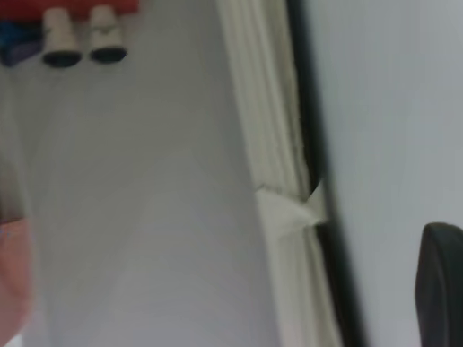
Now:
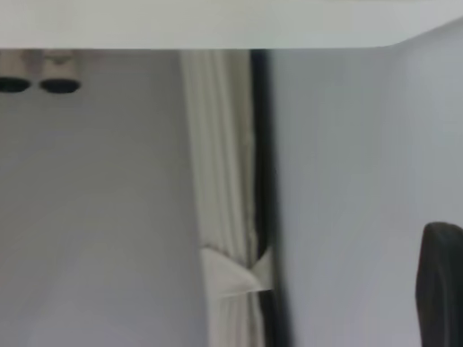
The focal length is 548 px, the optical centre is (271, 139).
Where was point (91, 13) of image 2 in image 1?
out of view
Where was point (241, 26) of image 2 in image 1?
out of view
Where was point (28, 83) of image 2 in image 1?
[79, 56]
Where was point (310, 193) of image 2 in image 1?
[353, 115]
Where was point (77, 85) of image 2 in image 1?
[124, 53]
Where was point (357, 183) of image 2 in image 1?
[396, 86]
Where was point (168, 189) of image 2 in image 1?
[219, 144]
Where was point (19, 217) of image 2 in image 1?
[85, 181]
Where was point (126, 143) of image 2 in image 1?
[174, 103]
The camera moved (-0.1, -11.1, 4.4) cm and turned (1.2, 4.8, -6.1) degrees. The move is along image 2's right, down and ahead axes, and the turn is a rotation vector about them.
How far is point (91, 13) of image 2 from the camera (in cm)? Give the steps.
Same point in image 1: out of view, so can't triangulate
Depth ≈ 42.4 cm
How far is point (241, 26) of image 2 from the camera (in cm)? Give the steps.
Same point in image 1: out of view, so can't triangulate
Depth ≈ 49.1 cm
